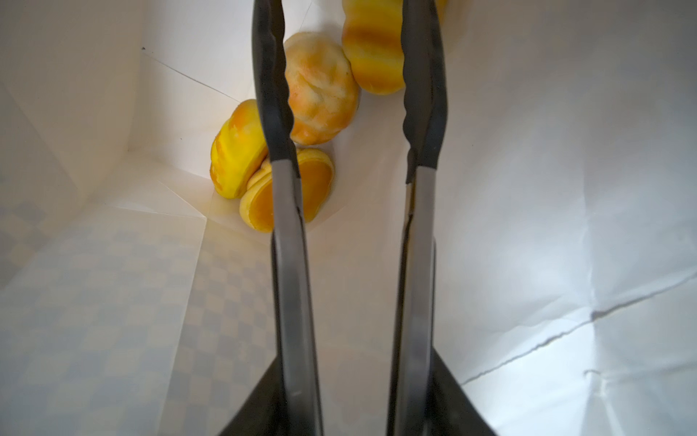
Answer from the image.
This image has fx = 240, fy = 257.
Give me the depth of pixel x=640, y=179. [inches] -> 5.2
How far would I have to move to get from pixel x=424, y=388 to pixel x=640, y=179 in a straight line in inches? -> 6.4
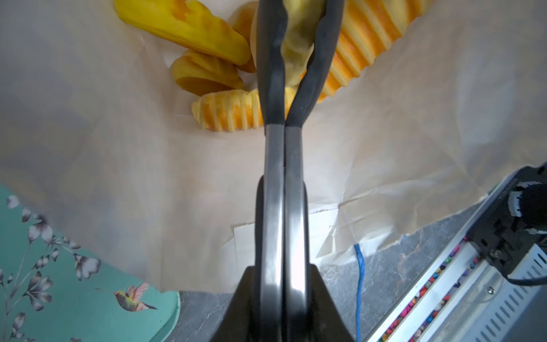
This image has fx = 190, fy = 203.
Give me the depth of pixel x=217, y=118. [inches] -> 7.6
How far would I have to move to get from pixel x=49, y=230 to pixel x=284, y=313 in a straight line in inches? -> 14.9
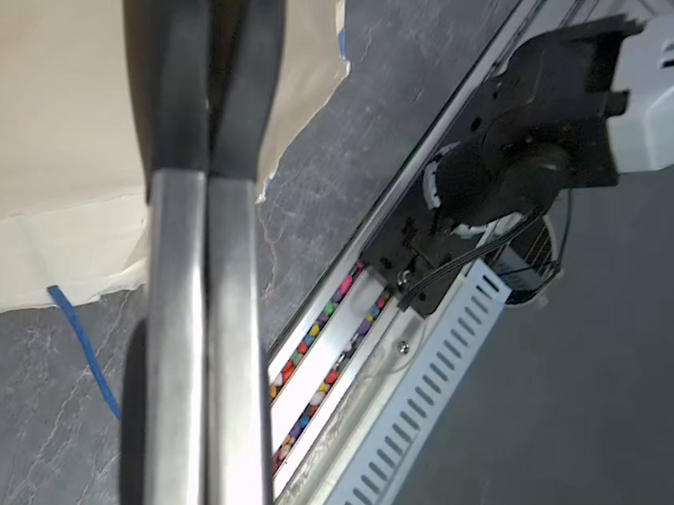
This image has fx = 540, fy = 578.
Give me the depth of pixel x=450, y=26. [inches] -> 21.1
How far would I have to move to get from pixel x=408, y=286 to pixel x=371, y=70 in a straight line in inches? -> 6.8
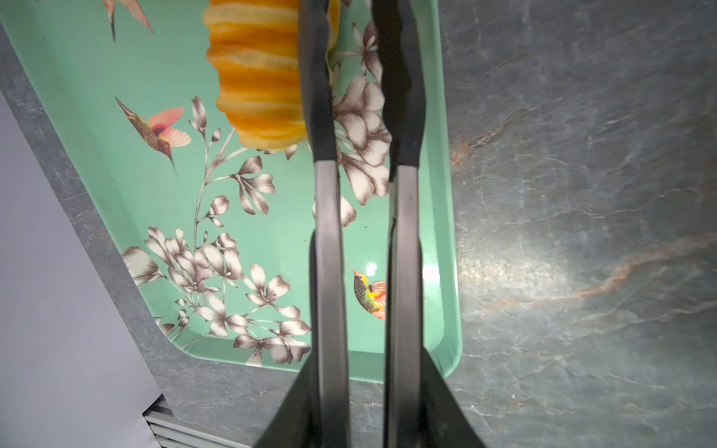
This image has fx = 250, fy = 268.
Give me the depth of pixel x=642, y=134. [inches] -> 4.7
How far would I have to move to get from pixel x=642, y=134 to pixel x=165, y=14 in a straight line in inches? -> 11.0
